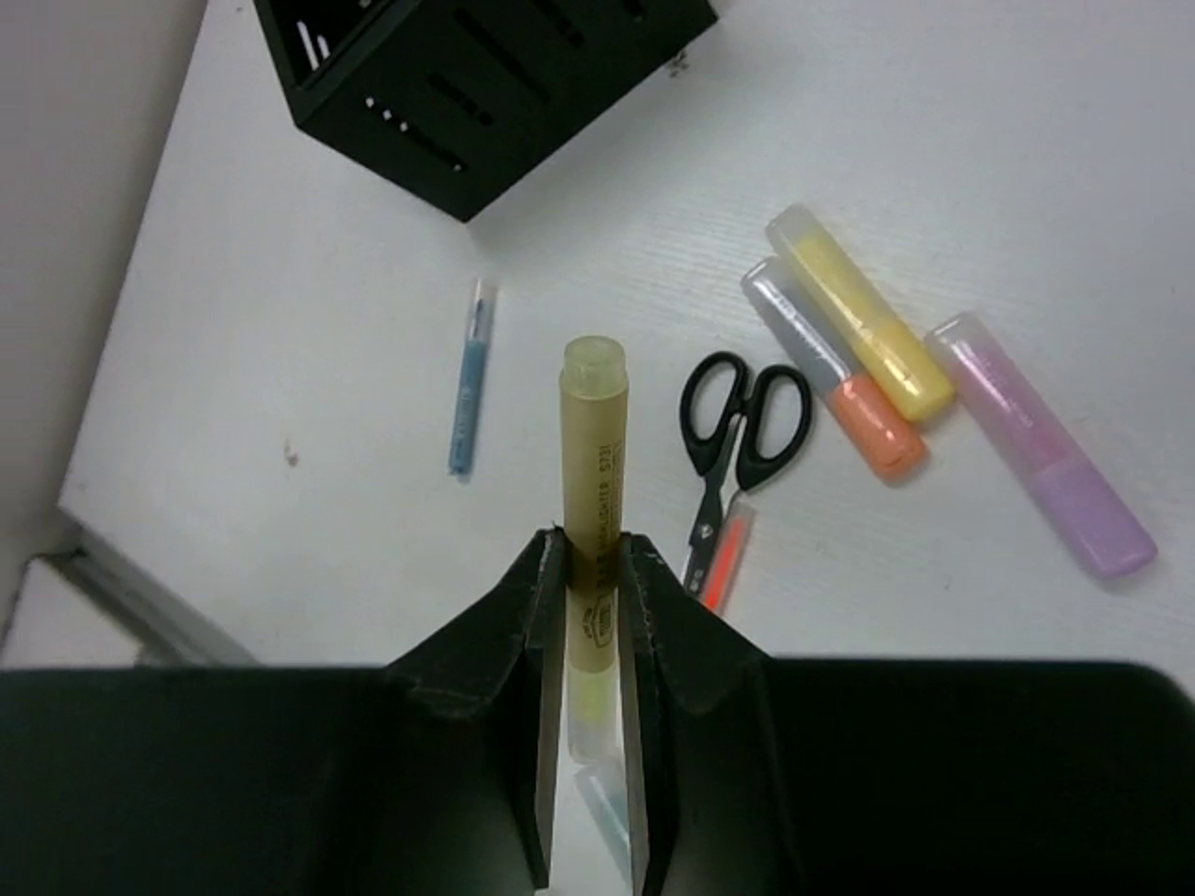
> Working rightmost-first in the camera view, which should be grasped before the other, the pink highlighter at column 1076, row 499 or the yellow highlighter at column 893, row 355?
the pink highlighter
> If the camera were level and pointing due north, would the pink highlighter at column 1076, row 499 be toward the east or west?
east
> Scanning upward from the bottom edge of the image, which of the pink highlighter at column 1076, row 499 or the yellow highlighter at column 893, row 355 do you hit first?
the pink highlighter
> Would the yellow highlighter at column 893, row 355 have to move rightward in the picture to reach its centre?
no
